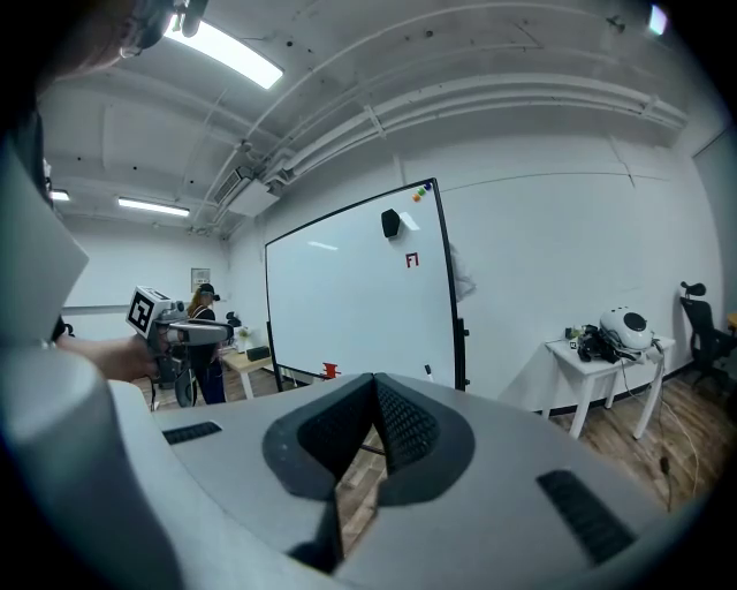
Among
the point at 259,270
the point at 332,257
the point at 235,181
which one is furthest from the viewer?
the point at 259,270

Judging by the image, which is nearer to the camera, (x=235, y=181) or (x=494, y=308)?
(x=494, y=308)

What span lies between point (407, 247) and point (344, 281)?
13.46 inches

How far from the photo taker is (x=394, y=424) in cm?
6.7

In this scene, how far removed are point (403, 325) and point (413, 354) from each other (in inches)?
5.10

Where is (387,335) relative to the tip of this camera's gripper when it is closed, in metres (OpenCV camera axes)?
(0.077, 0.146, 0.637)

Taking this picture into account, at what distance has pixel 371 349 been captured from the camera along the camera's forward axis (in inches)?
30.81

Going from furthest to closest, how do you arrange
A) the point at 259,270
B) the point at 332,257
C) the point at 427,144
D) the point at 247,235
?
the point at 247,235
the point at 259,270
the point at 427,144
the point at 332,257

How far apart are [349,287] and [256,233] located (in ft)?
10.376

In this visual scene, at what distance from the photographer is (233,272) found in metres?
3.437

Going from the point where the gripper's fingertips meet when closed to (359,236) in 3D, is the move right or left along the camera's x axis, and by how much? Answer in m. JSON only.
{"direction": "left", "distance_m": 0.048}

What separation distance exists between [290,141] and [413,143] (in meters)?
1.476

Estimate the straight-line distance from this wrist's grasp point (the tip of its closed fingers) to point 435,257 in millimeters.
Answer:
625

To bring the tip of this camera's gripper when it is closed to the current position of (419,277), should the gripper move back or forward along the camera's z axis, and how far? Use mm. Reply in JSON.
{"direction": "forward", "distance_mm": 571}

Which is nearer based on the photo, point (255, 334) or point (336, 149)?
point (336, 149)

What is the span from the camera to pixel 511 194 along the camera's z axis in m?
1.163

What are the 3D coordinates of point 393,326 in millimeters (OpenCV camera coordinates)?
(93, 156, 733)

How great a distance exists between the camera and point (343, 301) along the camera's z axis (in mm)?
848

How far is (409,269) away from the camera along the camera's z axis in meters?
0.696

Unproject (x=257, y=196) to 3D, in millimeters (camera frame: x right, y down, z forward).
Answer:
(-1749, -1441, 2193)

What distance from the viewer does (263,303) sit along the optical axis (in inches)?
109.26

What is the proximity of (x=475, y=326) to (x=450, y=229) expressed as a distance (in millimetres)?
882

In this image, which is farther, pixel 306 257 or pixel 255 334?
pixel 255 334

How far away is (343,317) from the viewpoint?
0.851m

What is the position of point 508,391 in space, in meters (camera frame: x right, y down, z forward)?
(1.223, 0.901, 1.183)

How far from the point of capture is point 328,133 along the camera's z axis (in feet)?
4.288

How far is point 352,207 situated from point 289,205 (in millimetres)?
2215
